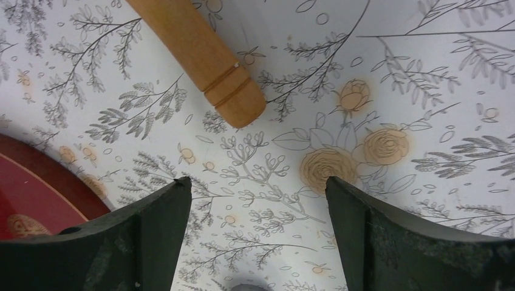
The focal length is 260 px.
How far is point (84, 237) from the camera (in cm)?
6.4
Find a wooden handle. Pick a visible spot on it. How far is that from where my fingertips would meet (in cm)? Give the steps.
Where the fingertips would meet: at (258, 180), depth ≈ 14.9 cm
Wooden handle: at (204, 57), depth ≈ 14.0 cm
Forward = object depth − fingertip depth = 14.0 − 14.9 = -0.9 cm
Right of the fingertips ≈ -2.9 cm
Down from the fingertips ≈ -6.7 cm
Total distance = √(forward² + right² + down²) = √((-0.9)² + (-2.9)² + (-6.7)²) = 7.4 cm
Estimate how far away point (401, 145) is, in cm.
16.4
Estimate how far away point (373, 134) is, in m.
0.165
